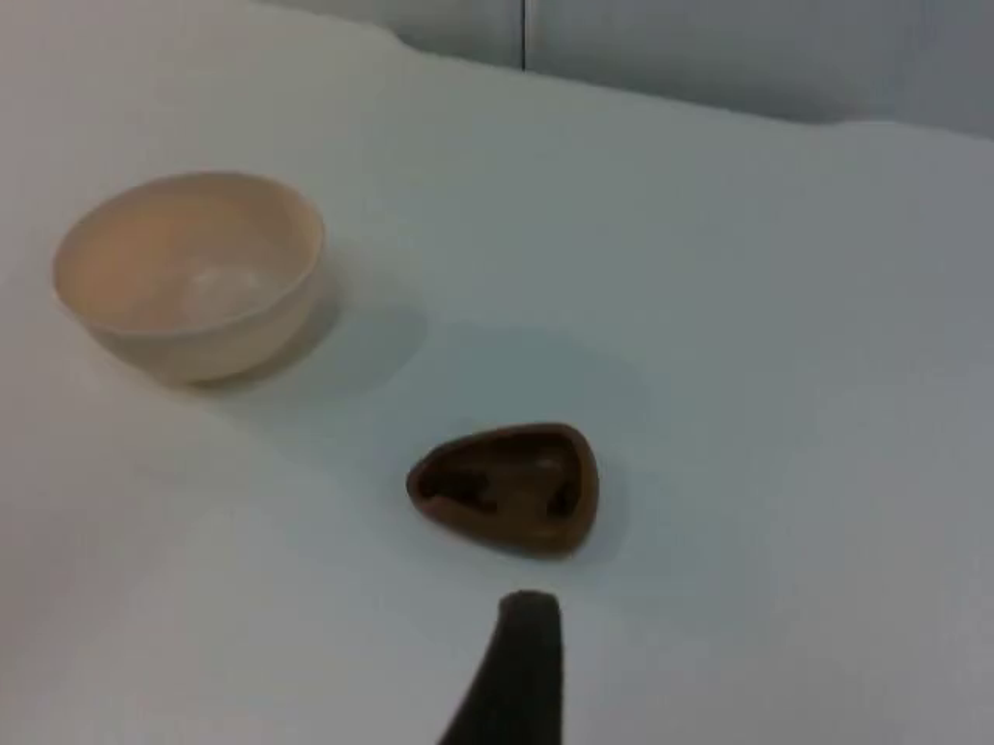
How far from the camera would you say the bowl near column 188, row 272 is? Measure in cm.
58.8 centimeters
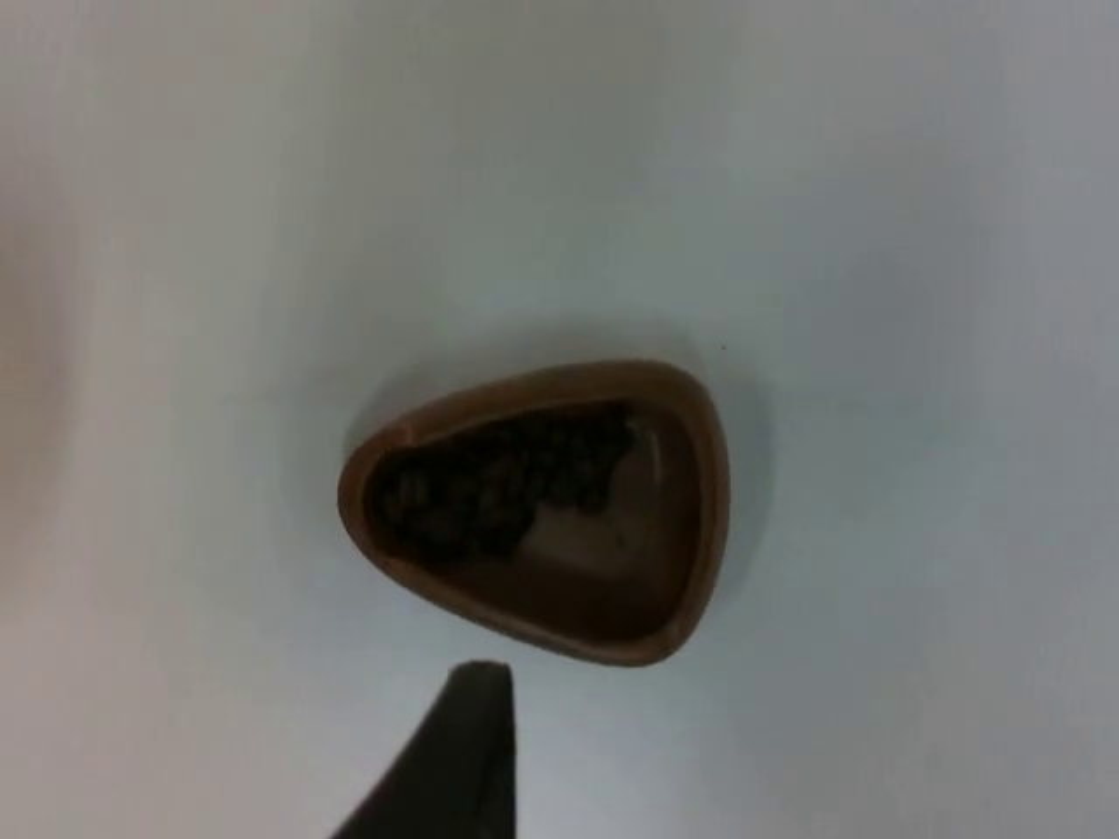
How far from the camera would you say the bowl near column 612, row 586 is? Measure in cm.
27.6 centimeters
